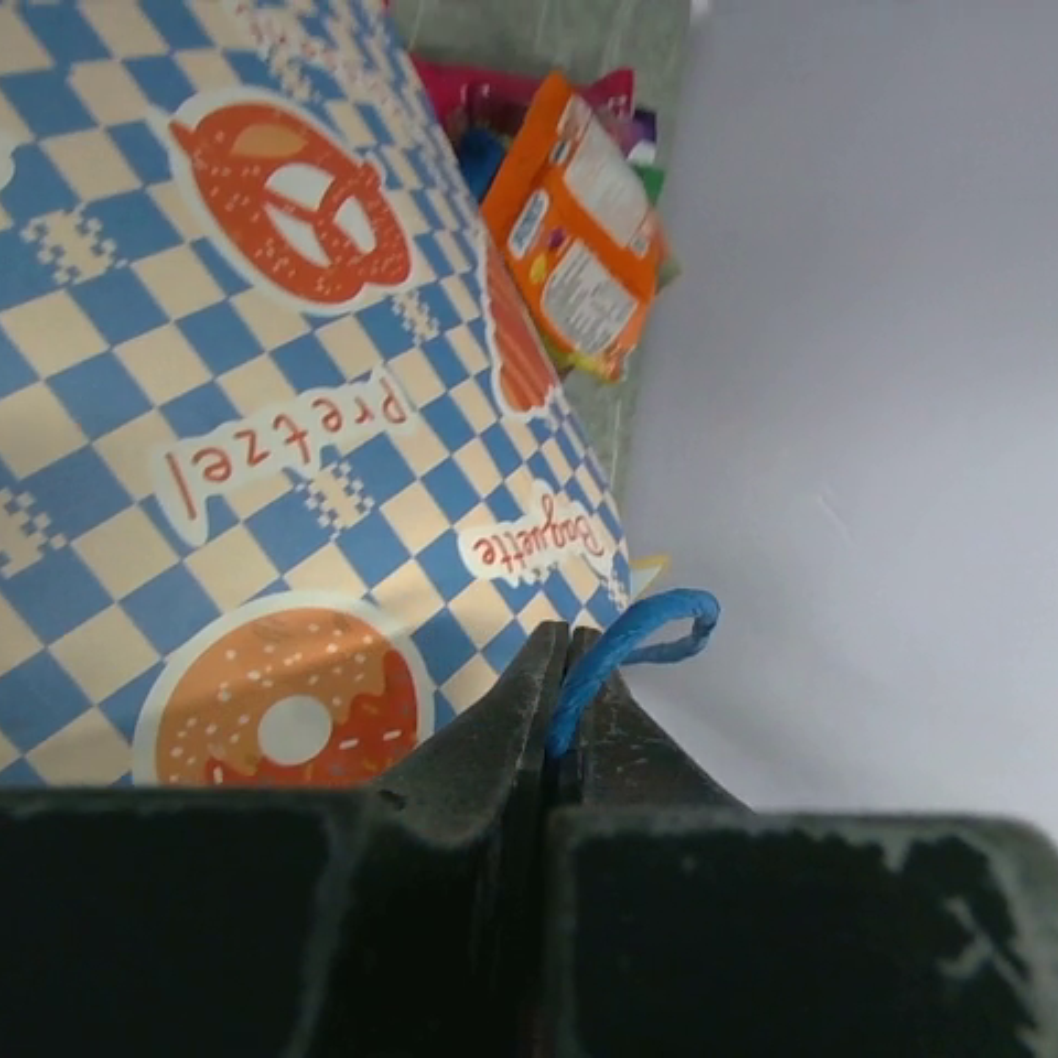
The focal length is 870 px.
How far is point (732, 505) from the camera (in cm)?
89.6
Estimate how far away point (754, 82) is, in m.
0.830
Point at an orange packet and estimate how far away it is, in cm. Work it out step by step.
Pixel: (569, 210)
Opposite edges: (522, 123), (636, 345)
Size in pixels = sqrt((636 - 522)**2 + (345 - 123)**2) = 250 px
True size ~ 15.0 cm
Distance = focal length * true size / size in pixels = 870 * 15.0 / 250 = 52.2 cm
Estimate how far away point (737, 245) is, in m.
0.859
